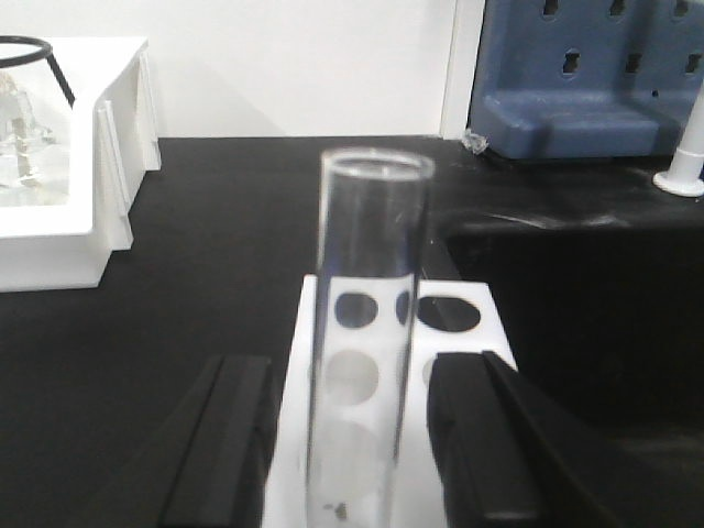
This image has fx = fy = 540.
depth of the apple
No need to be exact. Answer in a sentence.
This photo doesn't show any apple.
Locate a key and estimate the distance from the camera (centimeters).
I can't tell, because I don't see any key.
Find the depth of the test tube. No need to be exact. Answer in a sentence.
I'd estimate 11cm.
